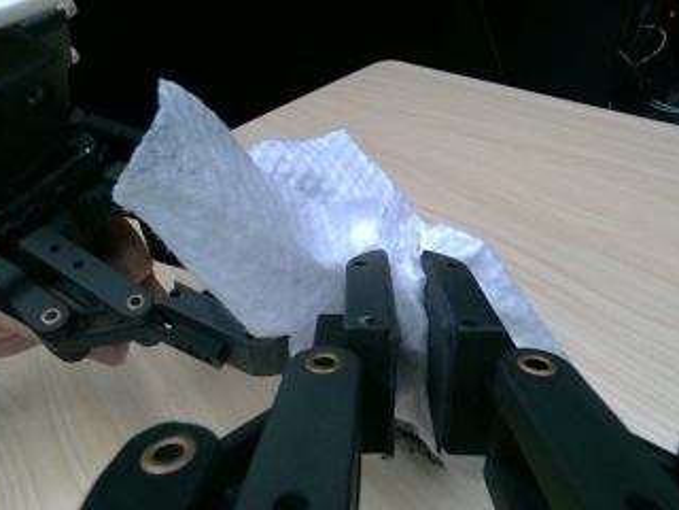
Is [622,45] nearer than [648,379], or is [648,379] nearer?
[648,379]

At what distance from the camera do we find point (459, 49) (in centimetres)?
135.0

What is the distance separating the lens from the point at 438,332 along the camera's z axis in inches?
3.29

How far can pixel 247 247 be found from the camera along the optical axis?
8.8 centimetres

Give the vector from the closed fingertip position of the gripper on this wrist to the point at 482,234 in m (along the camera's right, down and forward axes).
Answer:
(0.093, -0.023, 0.224)

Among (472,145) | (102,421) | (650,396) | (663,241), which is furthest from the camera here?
(472,145)

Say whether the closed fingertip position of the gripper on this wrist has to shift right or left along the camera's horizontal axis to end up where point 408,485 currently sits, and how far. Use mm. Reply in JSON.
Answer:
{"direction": "right", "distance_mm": 20}

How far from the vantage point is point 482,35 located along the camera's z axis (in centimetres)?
140.5

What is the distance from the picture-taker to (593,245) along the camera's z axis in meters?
0.310

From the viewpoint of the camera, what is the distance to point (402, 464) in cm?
22.2

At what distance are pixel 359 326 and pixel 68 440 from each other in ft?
0.865

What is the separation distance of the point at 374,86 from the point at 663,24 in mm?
1413

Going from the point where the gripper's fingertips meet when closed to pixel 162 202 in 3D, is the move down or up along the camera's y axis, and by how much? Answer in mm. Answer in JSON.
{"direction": "up", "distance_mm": 18}

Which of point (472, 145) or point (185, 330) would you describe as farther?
point (472, 145)

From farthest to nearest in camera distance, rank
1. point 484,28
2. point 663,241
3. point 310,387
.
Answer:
point 484,28
point 663,241
point 310,387

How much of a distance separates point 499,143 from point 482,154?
24 mm

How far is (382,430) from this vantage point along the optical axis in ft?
0.250

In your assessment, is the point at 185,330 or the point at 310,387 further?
the point at 185,330

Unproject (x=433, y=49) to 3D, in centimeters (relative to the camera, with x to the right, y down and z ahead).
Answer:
(26.3, -57.0, 127.0)

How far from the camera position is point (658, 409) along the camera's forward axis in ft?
0.727

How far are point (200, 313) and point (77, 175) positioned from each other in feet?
0.229

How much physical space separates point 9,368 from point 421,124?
0.406m

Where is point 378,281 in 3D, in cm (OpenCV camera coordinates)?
(0.7, 0.5, 8.6)

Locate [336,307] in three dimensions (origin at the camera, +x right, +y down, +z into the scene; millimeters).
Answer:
(-1, 11, 98)

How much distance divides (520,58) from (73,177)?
150.8cm

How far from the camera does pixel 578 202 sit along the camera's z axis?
0.346 m

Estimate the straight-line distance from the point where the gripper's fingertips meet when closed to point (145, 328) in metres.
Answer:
0.077
